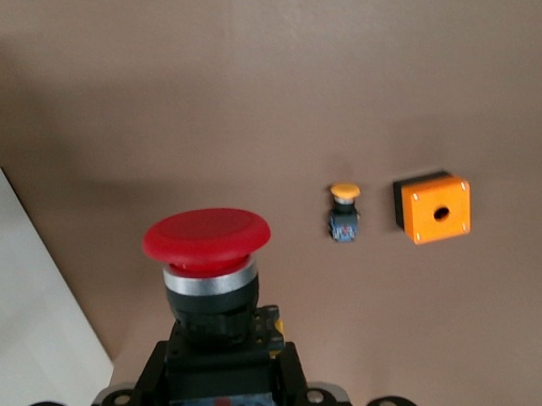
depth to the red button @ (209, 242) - 119 mm
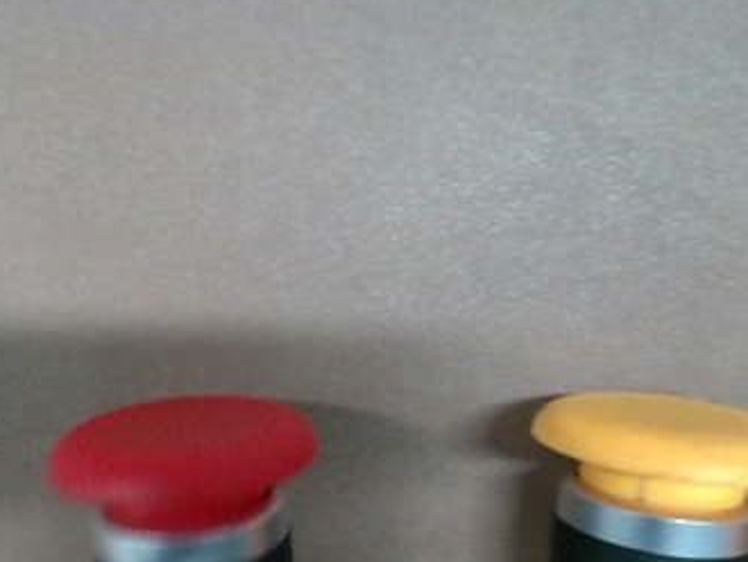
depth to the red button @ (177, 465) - 119 mm
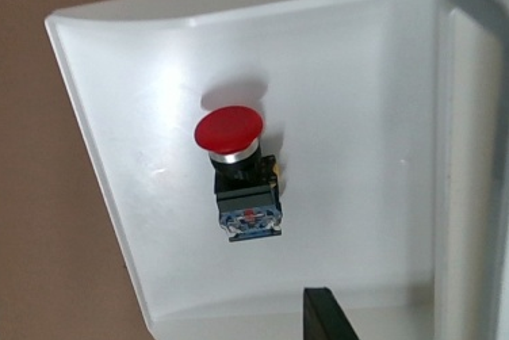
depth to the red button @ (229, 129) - 291 mm
